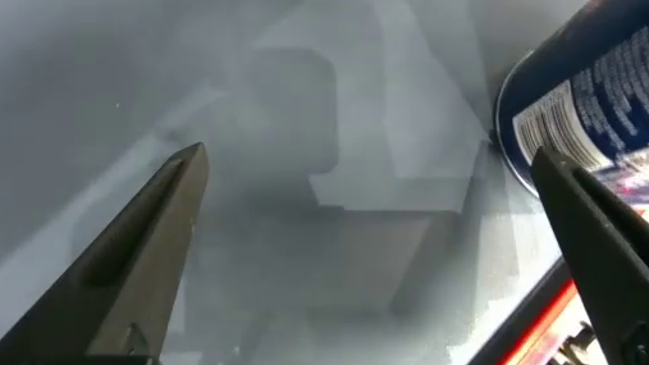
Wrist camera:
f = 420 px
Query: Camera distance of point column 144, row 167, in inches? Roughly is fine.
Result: 6 in
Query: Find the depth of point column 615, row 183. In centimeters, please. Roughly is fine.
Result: 11 cm
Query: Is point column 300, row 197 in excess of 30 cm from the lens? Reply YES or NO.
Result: NO
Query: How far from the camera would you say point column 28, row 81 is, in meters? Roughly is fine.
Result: 0.17 m
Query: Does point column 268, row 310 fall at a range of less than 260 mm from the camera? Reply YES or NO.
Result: YES
